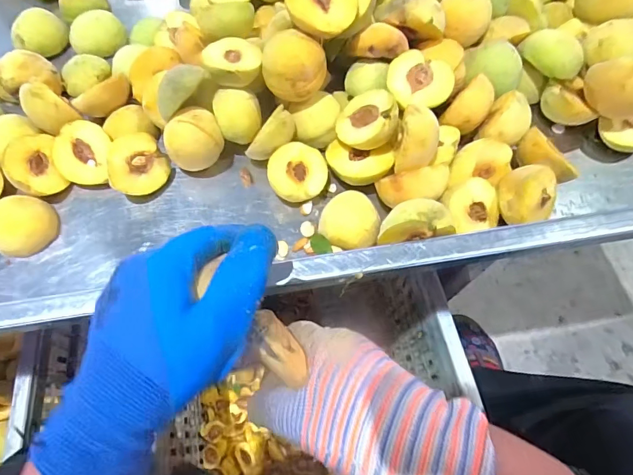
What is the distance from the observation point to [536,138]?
0.39m

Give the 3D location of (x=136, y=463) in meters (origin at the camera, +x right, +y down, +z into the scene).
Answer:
(-0.087, 0.109, 0.190)

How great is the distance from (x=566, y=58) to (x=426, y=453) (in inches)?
15.97

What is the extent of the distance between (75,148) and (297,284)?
26.2cm

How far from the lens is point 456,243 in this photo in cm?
33.3

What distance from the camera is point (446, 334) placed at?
1.589 feet

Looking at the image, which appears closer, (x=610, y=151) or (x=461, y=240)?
(x=461, y=240)

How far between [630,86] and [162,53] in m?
0.44

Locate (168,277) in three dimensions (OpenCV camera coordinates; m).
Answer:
(-0.074, 0.020, 0.197)

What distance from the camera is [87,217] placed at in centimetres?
38.4

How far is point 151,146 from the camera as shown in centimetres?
38.6

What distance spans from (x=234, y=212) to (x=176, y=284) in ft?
0.67

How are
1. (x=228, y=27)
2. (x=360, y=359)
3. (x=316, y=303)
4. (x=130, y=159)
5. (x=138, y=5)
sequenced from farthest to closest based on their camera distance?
(x=316, y=303) > (x=138, y=5) > (x=228, y=27) > (x=130, y=159) > (x=360, y=359)

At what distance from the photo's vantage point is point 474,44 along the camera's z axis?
442mm

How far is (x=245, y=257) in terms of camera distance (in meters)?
0.20

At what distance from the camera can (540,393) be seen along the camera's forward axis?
435 mm

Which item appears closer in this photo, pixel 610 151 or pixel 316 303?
pixel 610 151

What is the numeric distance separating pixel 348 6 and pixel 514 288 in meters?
0.62

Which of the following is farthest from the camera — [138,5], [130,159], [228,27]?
[138,5]

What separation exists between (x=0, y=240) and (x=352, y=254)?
31.1 centimetres

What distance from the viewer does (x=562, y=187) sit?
43.2 centimetres

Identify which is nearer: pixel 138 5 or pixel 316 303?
pixel 138 5

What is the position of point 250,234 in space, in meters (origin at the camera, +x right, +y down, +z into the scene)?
(-0.035, -0.001, 0.213)
